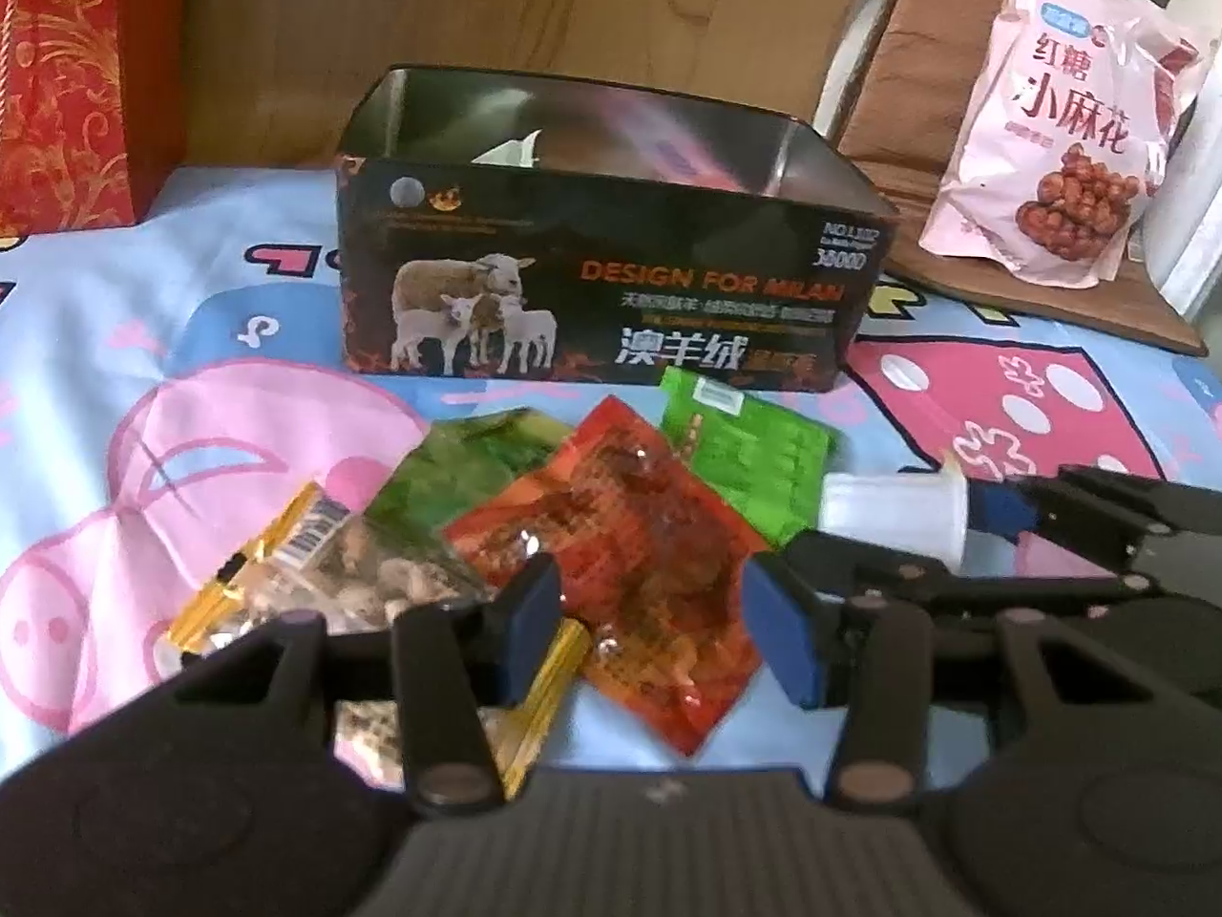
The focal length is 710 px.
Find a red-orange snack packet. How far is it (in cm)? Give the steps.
Position in the image: (648, 547)
Edges: (536, 471), (749, 679)
Size in the image = sqrt((749 - 536)^2 + (679 - 471)^2) = 298 px
True size ≈ 8.5 cm
Distance = focal length * true size / size in the image = 710 * 8.5 / 298 = 20.3 cm
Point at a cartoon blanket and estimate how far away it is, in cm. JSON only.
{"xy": [102, 409], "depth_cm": 19.5}
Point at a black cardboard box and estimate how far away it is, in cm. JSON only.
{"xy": [553, 228], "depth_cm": 22.4}
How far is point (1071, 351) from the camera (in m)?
0.397
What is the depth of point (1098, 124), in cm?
37.9
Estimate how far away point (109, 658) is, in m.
0.138
